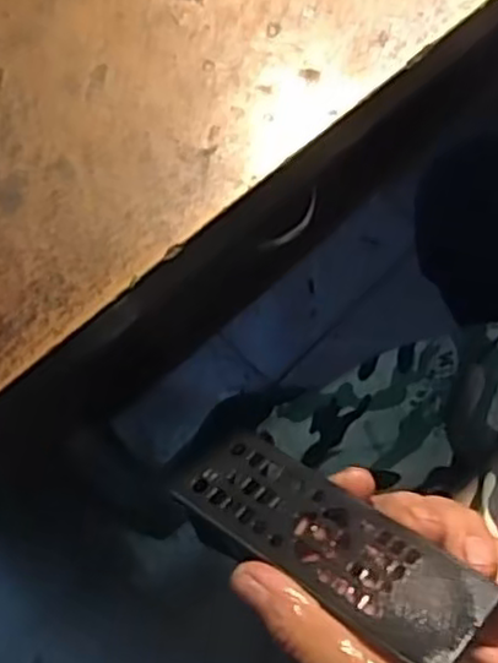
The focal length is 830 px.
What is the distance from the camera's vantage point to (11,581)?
1.00m

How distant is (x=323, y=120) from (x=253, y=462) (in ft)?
0.43

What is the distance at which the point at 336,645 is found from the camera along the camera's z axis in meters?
0.27

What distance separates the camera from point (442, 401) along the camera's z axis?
0.61 meters

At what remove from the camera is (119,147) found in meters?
0.29

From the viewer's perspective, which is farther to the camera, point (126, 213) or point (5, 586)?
point (5, 586)

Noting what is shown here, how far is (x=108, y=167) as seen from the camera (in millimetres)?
285

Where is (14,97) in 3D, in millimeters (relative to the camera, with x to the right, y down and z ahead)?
(-76, -77, 296)

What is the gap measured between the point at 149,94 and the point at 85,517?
0.80m

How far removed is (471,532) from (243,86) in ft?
0.57

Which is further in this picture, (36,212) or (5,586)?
(5,586)

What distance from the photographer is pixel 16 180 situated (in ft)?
0.94

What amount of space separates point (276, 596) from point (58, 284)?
12.5 cm

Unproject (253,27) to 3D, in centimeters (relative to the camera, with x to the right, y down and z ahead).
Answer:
(0.3, -10.5, 30.0)

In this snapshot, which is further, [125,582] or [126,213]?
[125,582]

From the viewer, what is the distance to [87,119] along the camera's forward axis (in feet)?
0.96

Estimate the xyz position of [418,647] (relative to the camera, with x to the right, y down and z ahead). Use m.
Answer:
(0.054, 0.101, 0.254)

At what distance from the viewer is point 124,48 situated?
299 mm

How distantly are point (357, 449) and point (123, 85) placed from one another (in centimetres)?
34.5

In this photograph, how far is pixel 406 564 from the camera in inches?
10.88

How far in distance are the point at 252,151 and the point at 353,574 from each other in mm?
147
